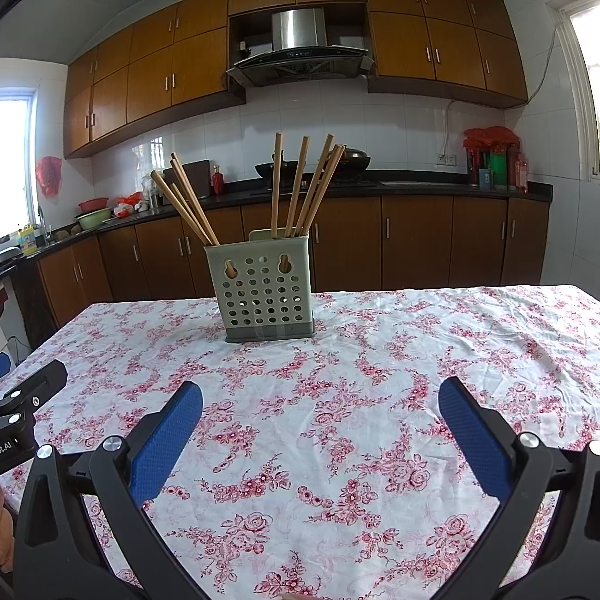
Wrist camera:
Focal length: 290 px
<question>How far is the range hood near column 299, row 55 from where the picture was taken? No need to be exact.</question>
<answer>1193 millimeters.</answer>
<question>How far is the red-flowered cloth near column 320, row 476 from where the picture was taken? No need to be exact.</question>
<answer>200 millimeters.</answer>
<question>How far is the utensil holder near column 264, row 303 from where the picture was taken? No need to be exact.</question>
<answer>376 millimeters.</answer>
